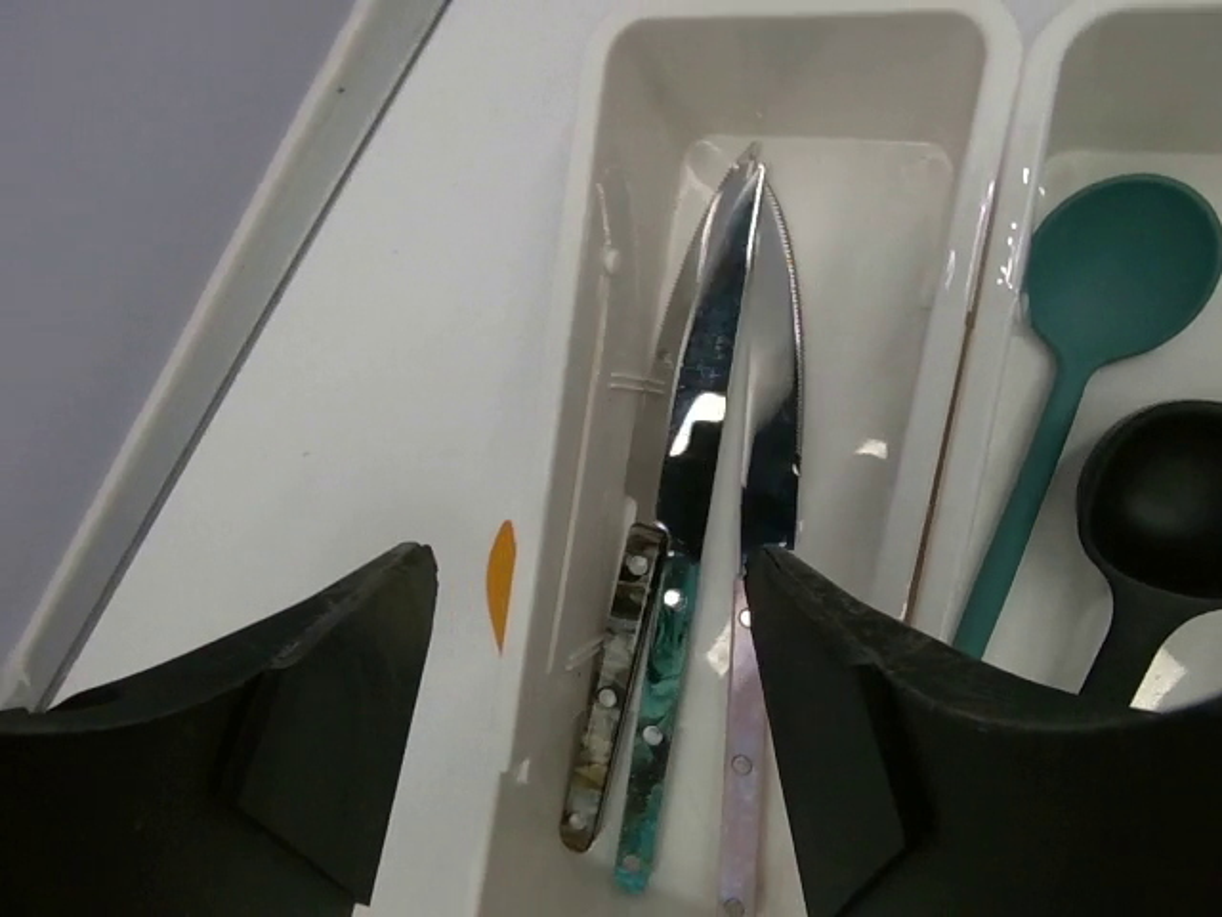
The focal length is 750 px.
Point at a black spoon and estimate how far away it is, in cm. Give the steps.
Pixel: (1152, 476)
Edge pixels: (1149, 407), (1149, 663)
Span in pixels = 663 - 407 = 256 px
True span ≈ 6.3 cm
Distance from the camera = focal length × true span / span in pixels = 750 × 6.3 / 256 = 18.5 cm
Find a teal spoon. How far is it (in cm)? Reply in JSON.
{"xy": [1127, 258], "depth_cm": 18.2}
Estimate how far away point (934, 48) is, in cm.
16.6
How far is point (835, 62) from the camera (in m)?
0.181
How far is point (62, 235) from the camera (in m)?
0.260
